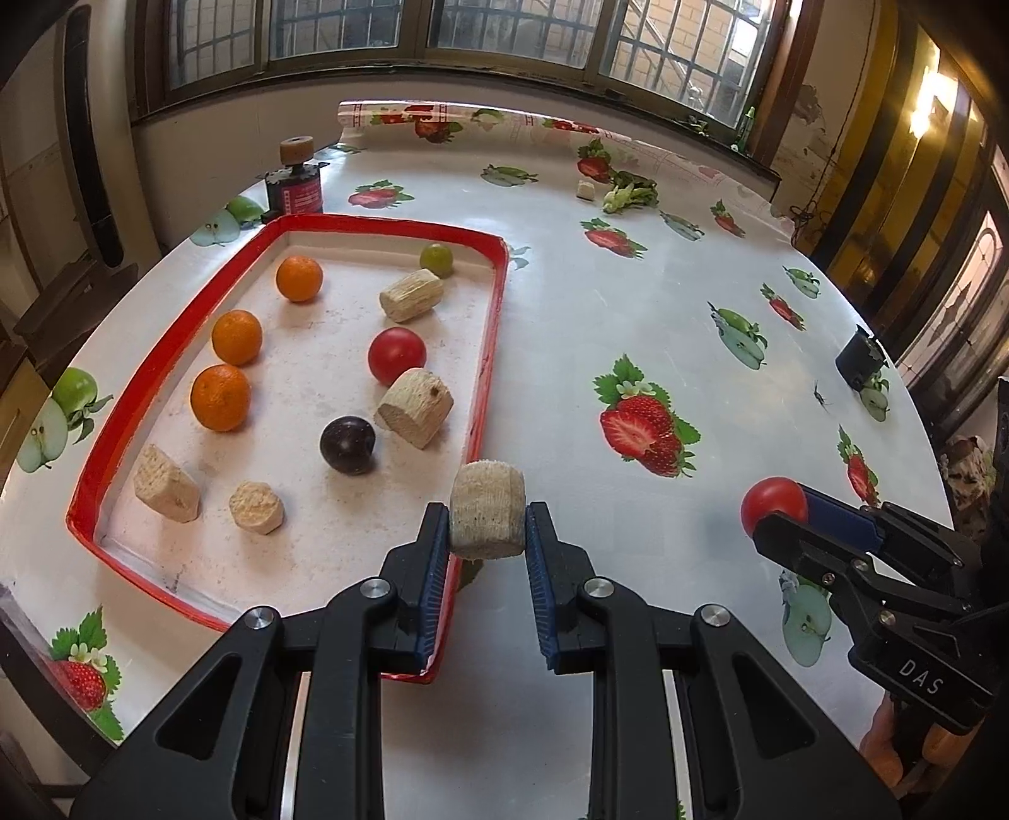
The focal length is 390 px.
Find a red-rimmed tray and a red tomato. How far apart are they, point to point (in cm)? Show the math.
Red-rimmed tray: pixel (173, 562), depth ≈ 13.5 cm
Red tomato: pixel (397, 348), depth ≈ 20.2 cm
Difference across the image ≈ 15.1 cm
Depth difference = 20.2 - 13.5 = 6.7 cm
Straight-line distance = √(difference across the image² + depth difference²) = √(15.1² + 6.7²) = 16.5 cm
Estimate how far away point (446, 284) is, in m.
0.28
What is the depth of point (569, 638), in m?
0.07
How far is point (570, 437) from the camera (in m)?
0.22
